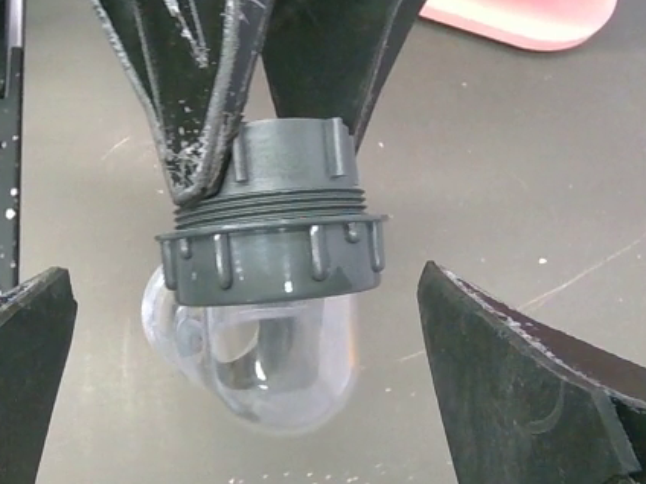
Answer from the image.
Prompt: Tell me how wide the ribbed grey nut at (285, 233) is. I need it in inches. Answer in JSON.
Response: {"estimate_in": 2.0}

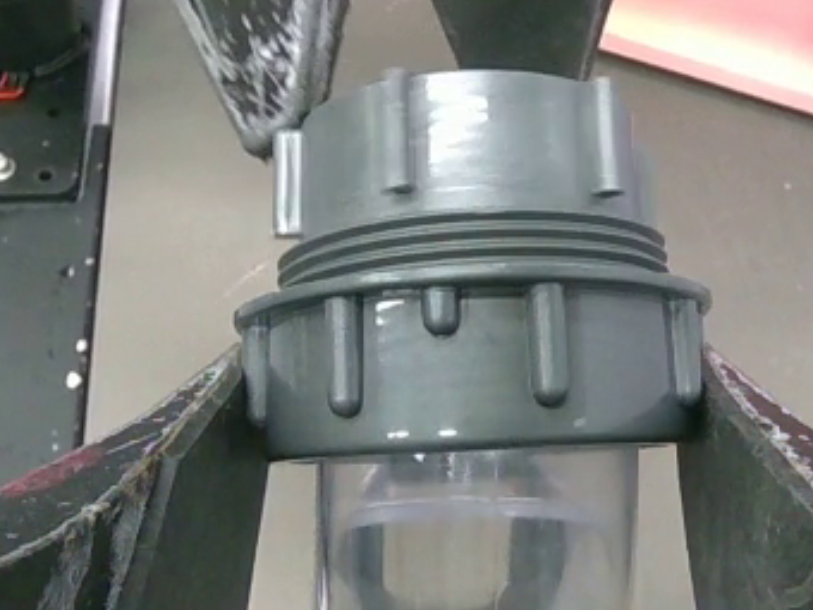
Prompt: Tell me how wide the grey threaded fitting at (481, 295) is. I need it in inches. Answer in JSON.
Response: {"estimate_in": 2.0}

